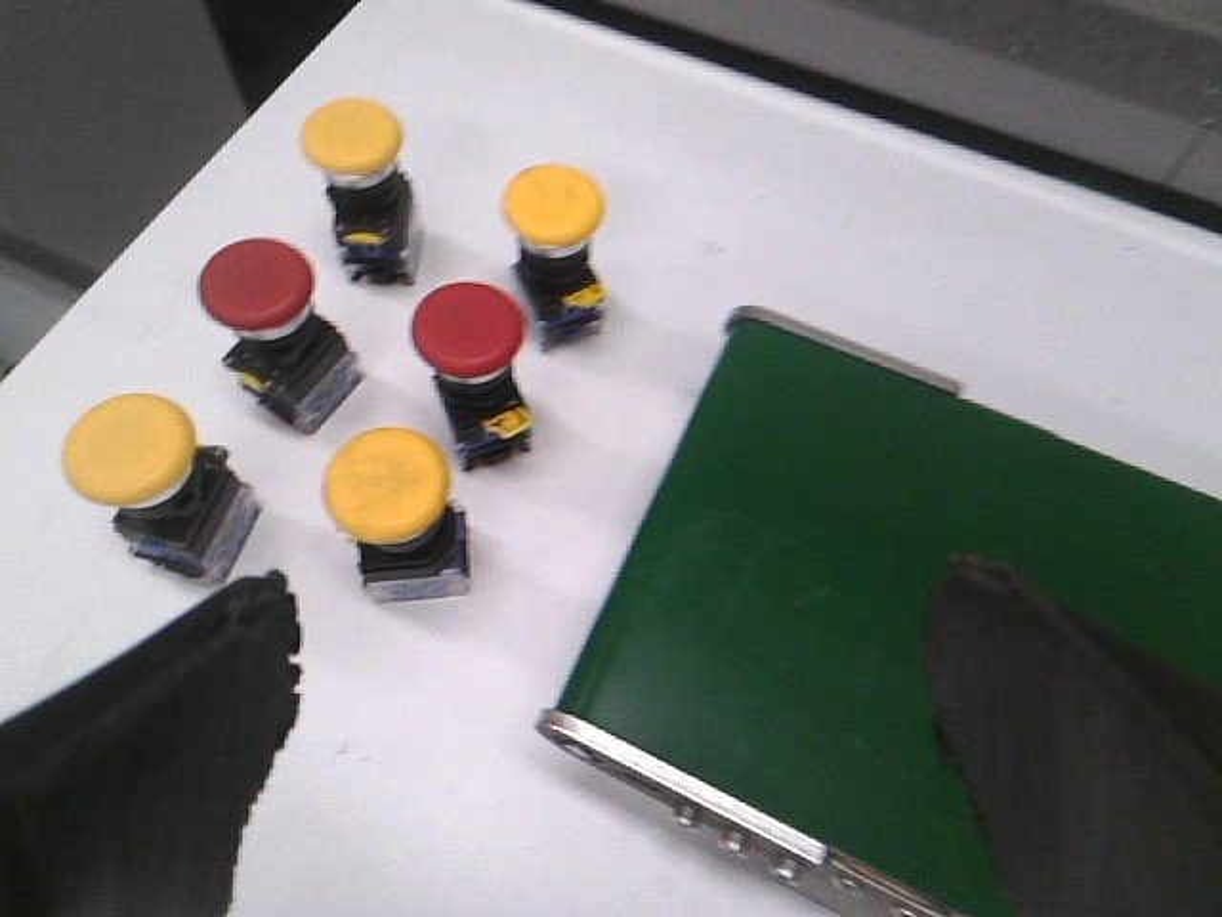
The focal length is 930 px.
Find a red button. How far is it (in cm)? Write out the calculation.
Position in the image: (468, 325)
Edges: (411, 330), (524, 330)
Span in the image = 524 - 411 = 113 px
Real span ≈ 3.7 cm
Distance = focal length × real span / span in the image = 930 × 3.7 / 113 = 30.5 cm
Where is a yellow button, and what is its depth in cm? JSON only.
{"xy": [128, 447], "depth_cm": 28.3}
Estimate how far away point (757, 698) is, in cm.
26.3
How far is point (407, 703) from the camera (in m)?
0.322
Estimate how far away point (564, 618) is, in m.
0.340
